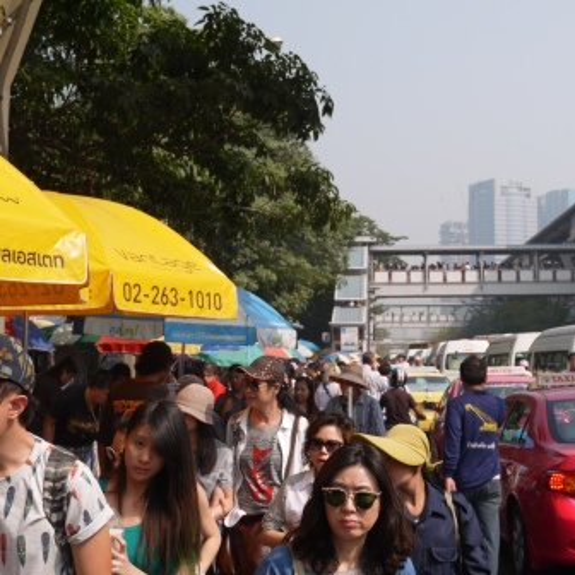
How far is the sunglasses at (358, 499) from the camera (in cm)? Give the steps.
Opposite edges: (321, 490), (380, 496)
Real span ≈ 14.3 cm
Span in pixels = √((380 - 321)² + (496 - 490)²) = 59 px
Focal length ≈ 1110 px
Depth = focal length × real span / span in pixels = 1110 × 14.3 / 59 = 269.0 cm
